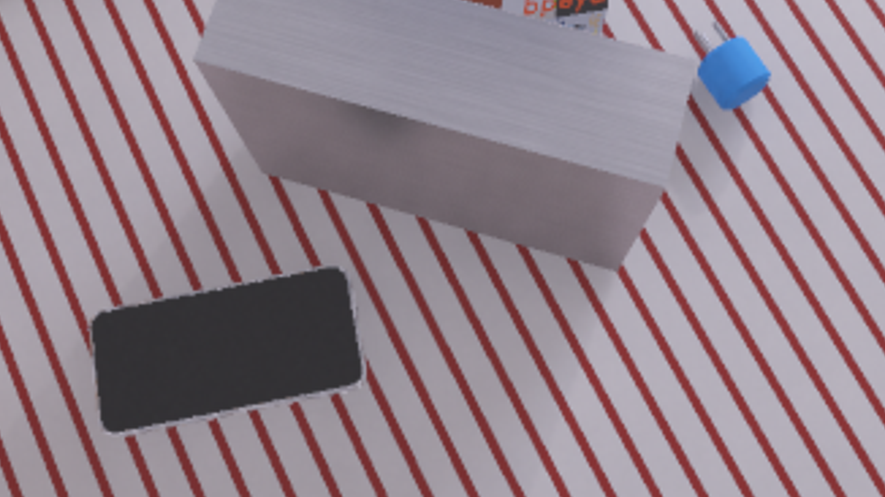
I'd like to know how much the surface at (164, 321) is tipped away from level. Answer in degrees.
0 degrees

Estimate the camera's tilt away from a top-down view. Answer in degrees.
13 degrees

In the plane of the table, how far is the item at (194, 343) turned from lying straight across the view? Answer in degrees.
11 degrees

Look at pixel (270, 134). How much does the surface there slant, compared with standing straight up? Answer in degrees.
0 degrees

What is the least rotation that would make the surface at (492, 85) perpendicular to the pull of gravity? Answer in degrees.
0 degrees

